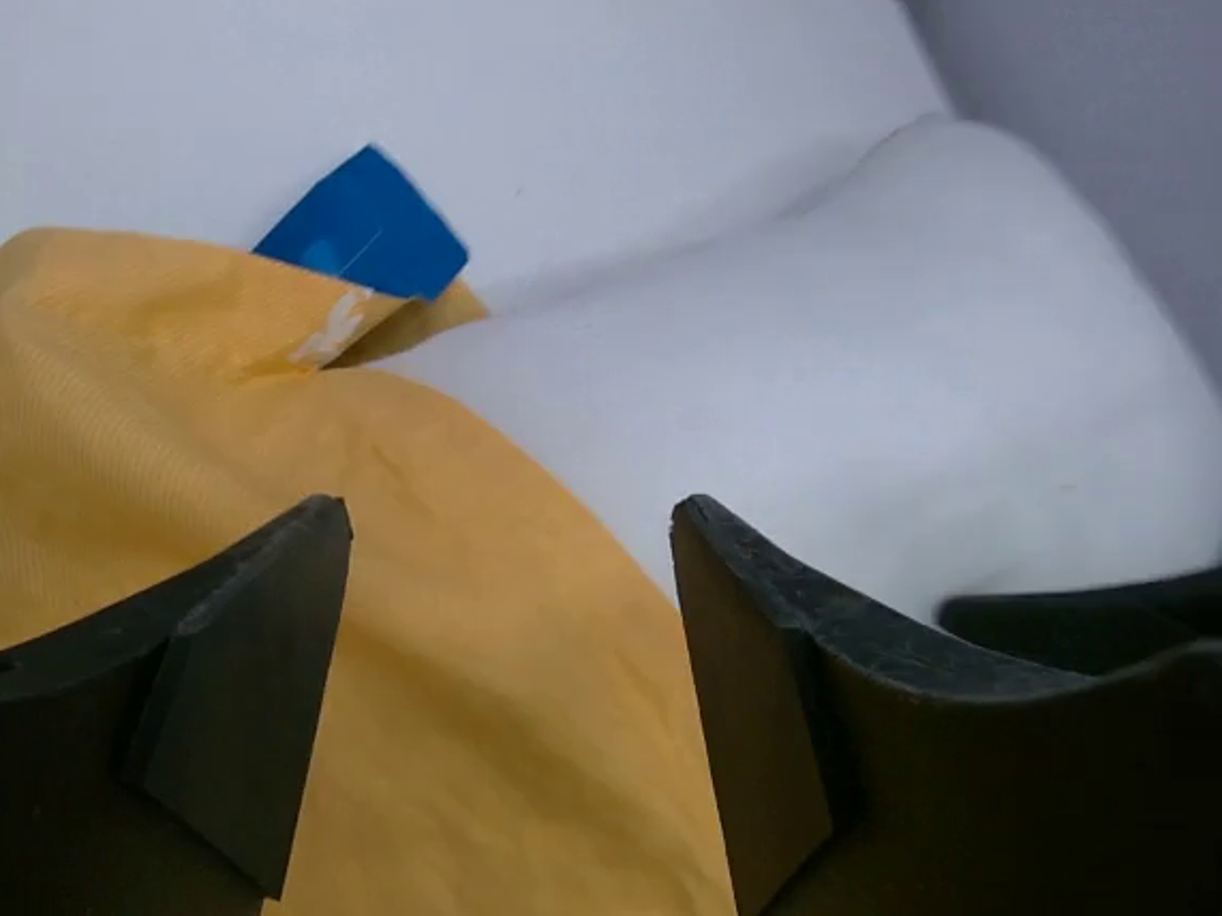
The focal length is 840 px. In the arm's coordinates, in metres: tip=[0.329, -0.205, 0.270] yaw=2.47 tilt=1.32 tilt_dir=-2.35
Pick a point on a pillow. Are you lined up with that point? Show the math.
Pillow: pixel (925, 379)
Going straight down, the gripper lands at: (404, 589)
Offset right in the picture ≈ 0.200 m
Offset up in the picture ≈ 0.095 m
Picture right, in the arm's axes = (cos(yaw), sin(yaw)) = (cos(2.47), sin(2.47)) = (-0.783, 0.622)
Picture up, in the arm's axes = (-sin(yaw), cos(yaw)) = (-0.622, -0.783)
Move = offset right · picture right + offset up · picture up = 0.200 · (-0.783, 0.622) + 0.095 · (-0.622, -0.783) = (-0.216, 0.050) m
Goal = tip + move = (0.329, -0.205) + (-0.216, 0.050) = (0.113, -0.155) m
Distance to move = √((-0.216)² + 0.050²) = 0.222 m
Lined up (within 0.02 m)? 0.222 ≥ 0.02, so no
